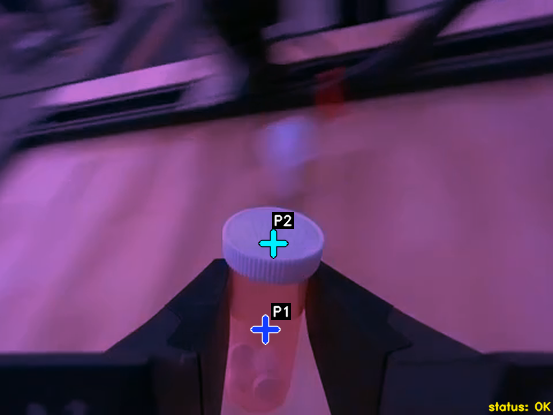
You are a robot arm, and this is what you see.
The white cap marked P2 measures 1.0 inches across.
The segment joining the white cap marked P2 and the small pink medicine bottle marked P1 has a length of 1.0 inches.
